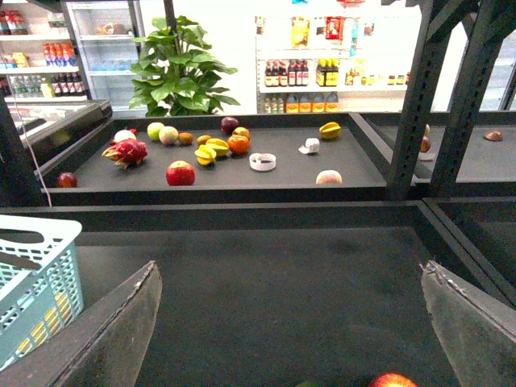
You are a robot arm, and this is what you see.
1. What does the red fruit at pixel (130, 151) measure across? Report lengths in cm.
Approx. 10.8cm.
